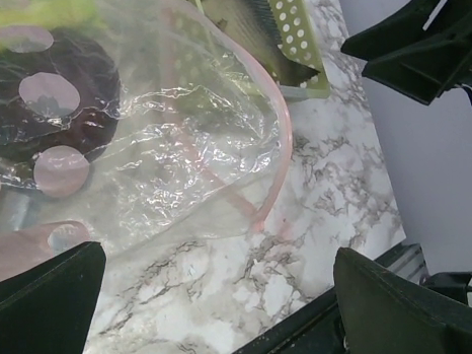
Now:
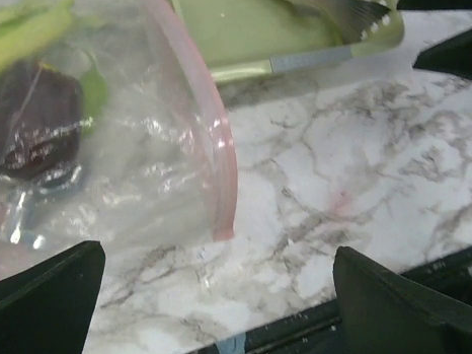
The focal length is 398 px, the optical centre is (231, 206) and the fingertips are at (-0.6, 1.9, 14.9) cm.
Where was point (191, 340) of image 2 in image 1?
out of view
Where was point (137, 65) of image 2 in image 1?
[142, 73]
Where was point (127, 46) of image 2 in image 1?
[135, 52]
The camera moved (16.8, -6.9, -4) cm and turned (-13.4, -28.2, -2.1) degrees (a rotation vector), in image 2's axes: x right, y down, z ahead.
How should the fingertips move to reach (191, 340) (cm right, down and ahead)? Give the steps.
In image 1: out of view, so can't triangulate
Estimated depth ≈ 37.6 cm
Right of the camera = (x - centre x) · depth / focal length = (191 - 231) · 37.6 / 398 = -3.8 cm
Down from the camera = (y - centre y) · depth / focal length = (340 - 206) · 37.6 / 398 = 12.7 cm
Offset = (right, down, depth) - fingertips = (-3.8, 12.7, 37.6) - (-0.6, 1.9, 14.9) = (-3.2, 10.8, 22.7) cm
Would the fingertips close on that exact spot? no
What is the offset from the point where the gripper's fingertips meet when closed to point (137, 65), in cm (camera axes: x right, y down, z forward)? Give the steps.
In image 1: (142, 73)
Lens distortion: small
Without the rotation = (142, 73) rotated by (13.4, 28.2, 2.1) degrees = (352, -46)
Parallax in x = 352 - 137 = 215 px
Pixels from centre = 352 - 231 = 121 px
Depth = (focal length · move right - pixels from centre · move ahead) / parallax = (398 · 16.8 - 121 · (-4)) / 215 = (6686.4 - (-484)) / 215 = 7170.4 / 215 = 33.4 cm
Right of the camera ≈ -8.0 cm
Down from the camera ≈ -11.9 cm
Offset = (right, down, depth) - fingertips = (-8.0, -11.9, 33.4) - (-0.6, 1.9, 14.9) = (-7.4, -13.8, 18.5) cm
Would the fingertips close on that exact spot? no
